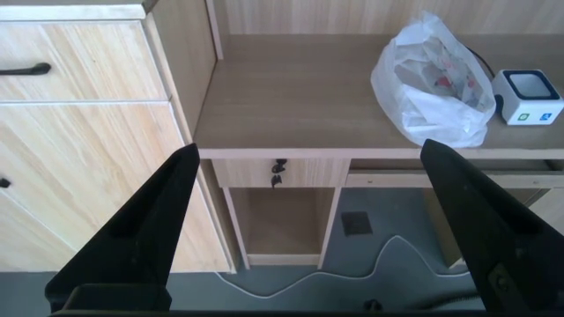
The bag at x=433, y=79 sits sixty-nine centimetres from the camera.
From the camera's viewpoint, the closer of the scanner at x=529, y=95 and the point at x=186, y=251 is the scanner at x=529, y=95.
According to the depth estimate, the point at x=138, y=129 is fifty-one centimetres from the camera.
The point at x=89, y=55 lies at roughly forty-one centimetres from the camera.
